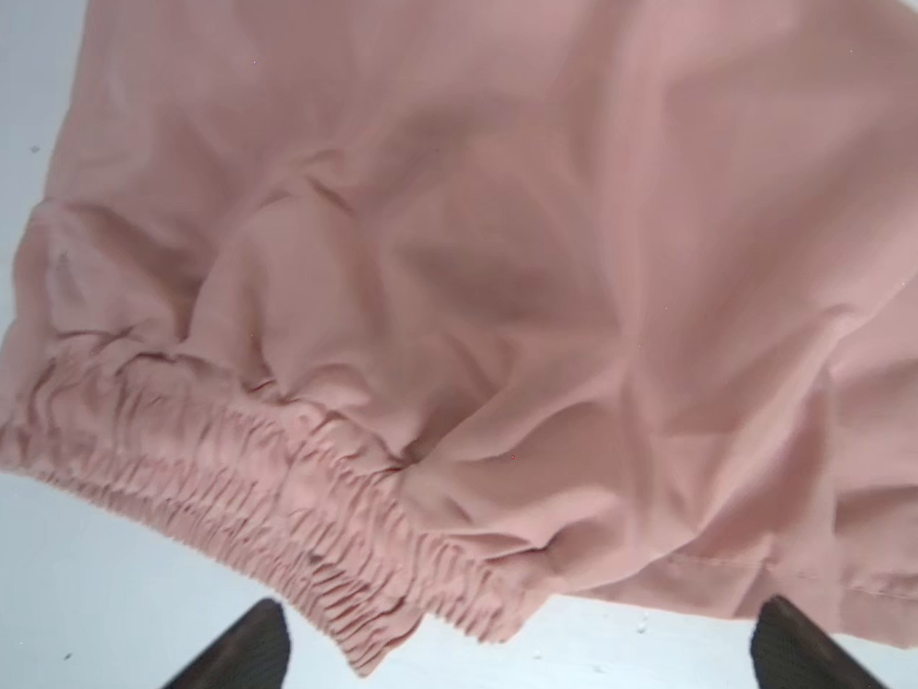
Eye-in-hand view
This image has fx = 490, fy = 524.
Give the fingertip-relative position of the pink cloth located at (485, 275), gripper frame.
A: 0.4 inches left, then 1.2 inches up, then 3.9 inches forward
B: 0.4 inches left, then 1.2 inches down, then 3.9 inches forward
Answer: A
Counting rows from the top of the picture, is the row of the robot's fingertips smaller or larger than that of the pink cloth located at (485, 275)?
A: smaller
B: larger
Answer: B
